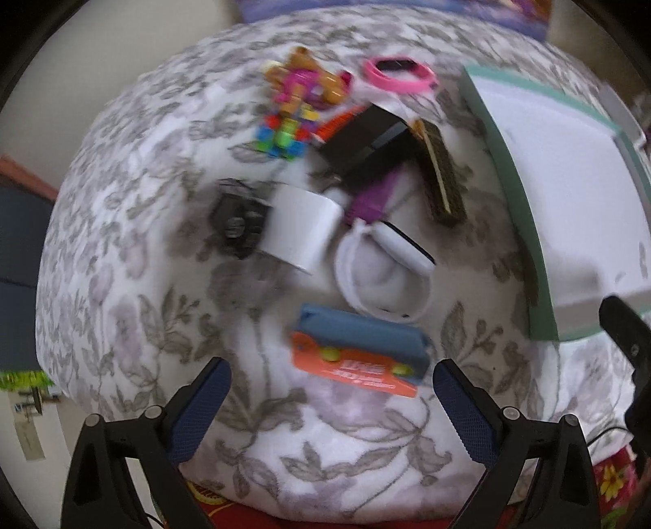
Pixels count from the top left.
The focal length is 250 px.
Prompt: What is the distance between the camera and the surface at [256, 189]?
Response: I'd say 170 mm.

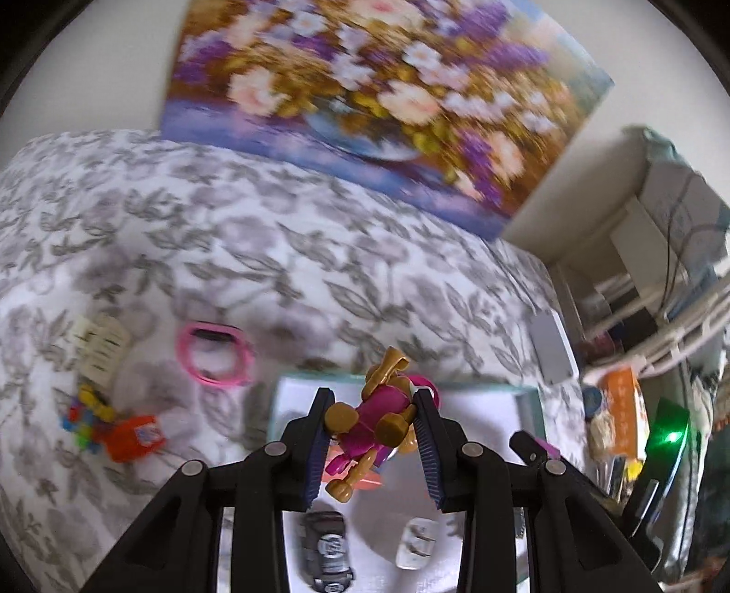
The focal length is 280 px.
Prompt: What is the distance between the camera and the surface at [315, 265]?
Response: I'd say 285 mm.

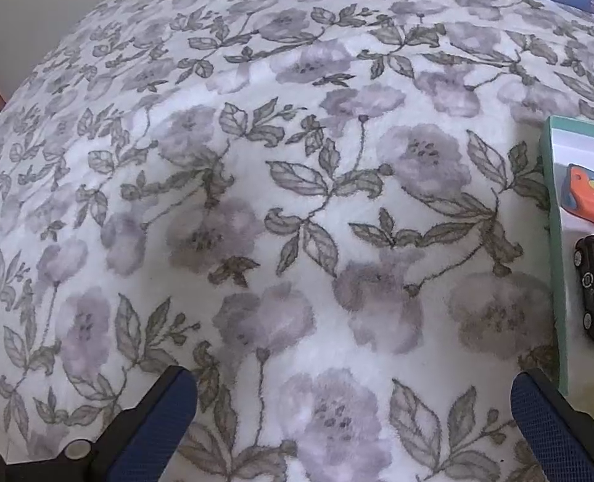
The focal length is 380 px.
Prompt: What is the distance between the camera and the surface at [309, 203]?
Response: I'd say 267 mm.

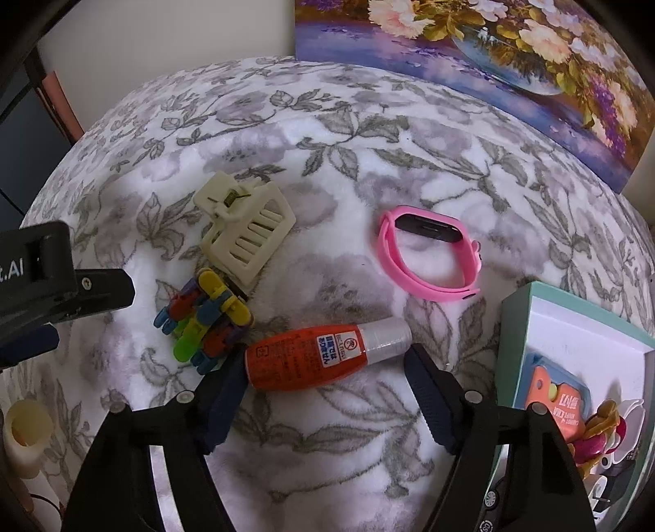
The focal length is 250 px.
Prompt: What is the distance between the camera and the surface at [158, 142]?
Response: I'd say 207 mm.

